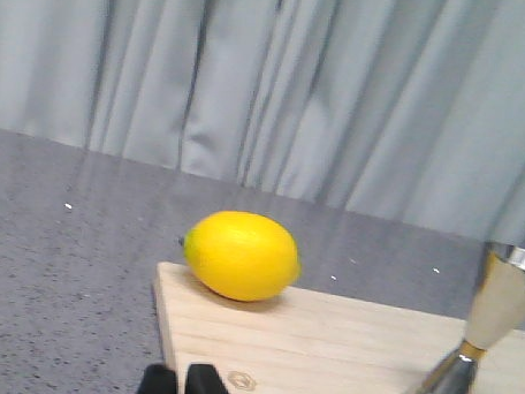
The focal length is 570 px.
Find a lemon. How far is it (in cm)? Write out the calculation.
Pixel: (242, 254)
Edge pixels: (184, 255), (297, 255)
Size in the image = 297 − 184 = 113 px
Physical size ≈ 8.1 cm
Depth = focal length × physical size ÷ size in the image = 570 × 8.1 ÷ 113 = 40.9 cm
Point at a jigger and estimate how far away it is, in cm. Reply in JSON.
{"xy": [512, 286], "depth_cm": 30.8}
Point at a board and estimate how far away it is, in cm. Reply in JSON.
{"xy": [316, 366], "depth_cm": 37.4}
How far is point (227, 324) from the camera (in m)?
0.388
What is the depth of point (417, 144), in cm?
79.3
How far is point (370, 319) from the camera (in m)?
0.469
